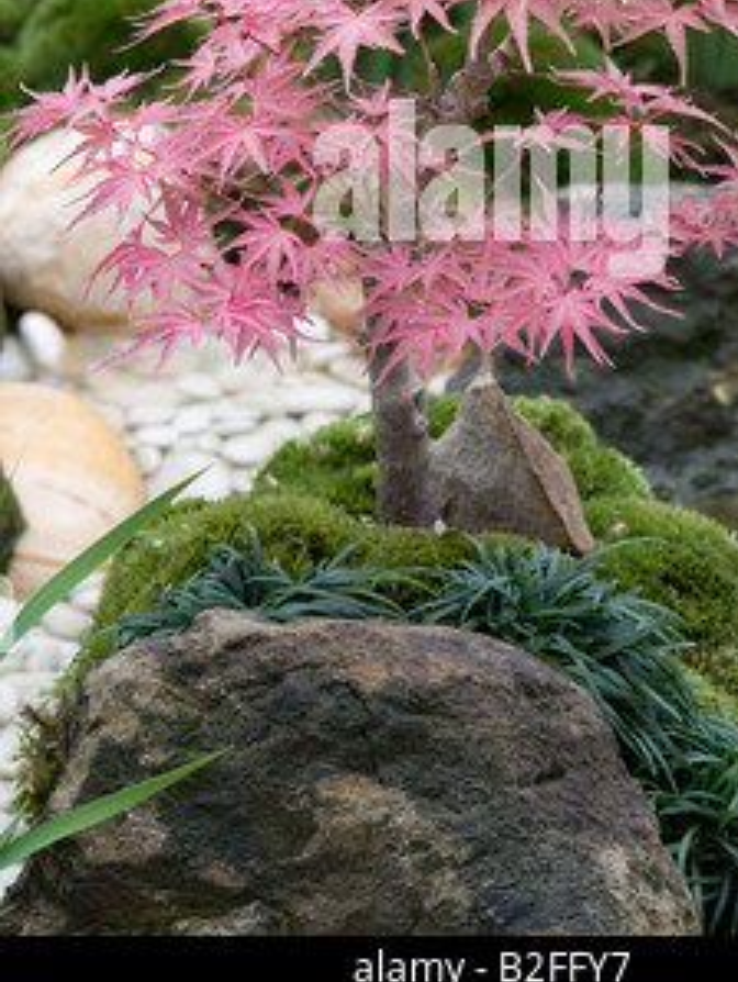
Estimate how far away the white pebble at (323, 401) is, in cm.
316.4
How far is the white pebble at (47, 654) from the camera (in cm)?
252.6
